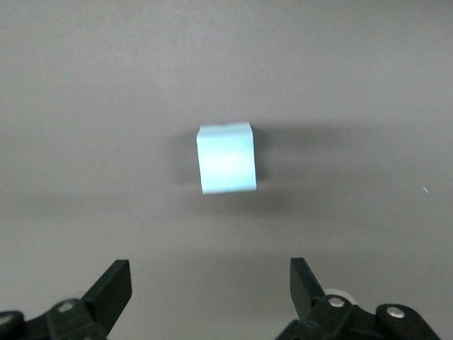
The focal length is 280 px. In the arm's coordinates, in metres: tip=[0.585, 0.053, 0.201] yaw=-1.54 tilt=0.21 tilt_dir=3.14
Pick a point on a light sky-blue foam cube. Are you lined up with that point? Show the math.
Light sky-blue foam cube: pixel (225, 145)
Where the gripper would land: (221, 175)
Gap right in the picture: about 0.008 m
Gap up in the picture: about 0.054 m
Picture right, in the arm's axes = (cos(yaw), sin(yaw)) = (cos(-1.54), sin(-1.54)) = (0.031, -1.000)
Picture up, in the arm's axes = (-sin(yaw), cos(yaw)) = (1.000, 0.031)
Move = gap right * picture right + gap up * picture up = 0.008 * (0.031, -1.000) + 0.054 * (1.000, 0.031) = (0.054, -0.006) m
Target = tip + move = (0.585, 0.053) + (0.054, -0.006) = (0.639, 0.047) m
Length of the move = sqrt(0.054^2 + (-0.006)^2) = 0.054 m
Lined up (within 0.02 m)? 0.054 >= 0.02, so no
